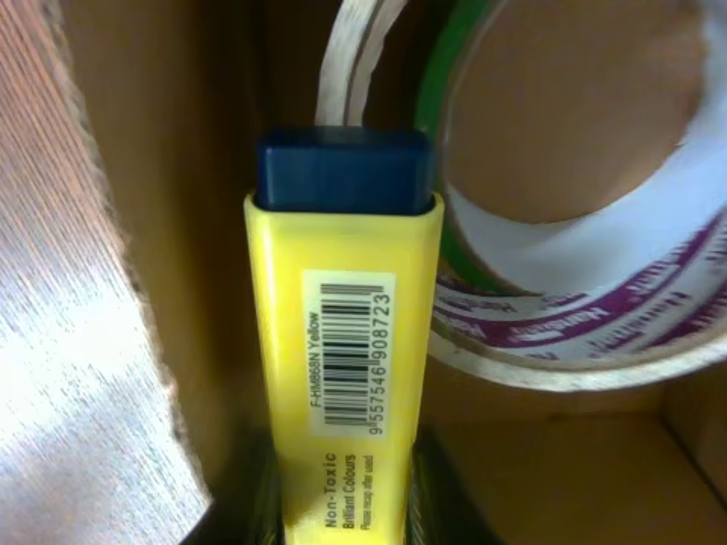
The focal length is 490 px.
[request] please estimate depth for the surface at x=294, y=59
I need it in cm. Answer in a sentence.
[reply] Seen from the camera, the surface at x=294, y=59 lies at a depth of 13.6 centimeters.
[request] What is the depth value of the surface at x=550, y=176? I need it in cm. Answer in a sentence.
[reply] The surface at x=550, y=176 is at a depth of 15.4 centimeters.
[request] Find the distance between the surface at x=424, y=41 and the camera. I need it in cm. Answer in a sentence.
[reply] The surface at x=424, y=41 sits 13.6 centimeters from the camera.
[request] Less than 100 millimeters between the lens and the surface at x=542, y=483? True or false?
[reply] false
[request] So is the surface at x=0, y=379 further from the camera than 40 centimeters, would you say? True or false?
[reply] false
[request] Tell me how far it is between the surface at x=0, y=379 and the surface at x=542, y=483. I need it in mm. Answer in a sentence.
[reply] The vector from the surface at x=0, y=379 to the surface at x=542, y=483 has a length of 213 millimeters.
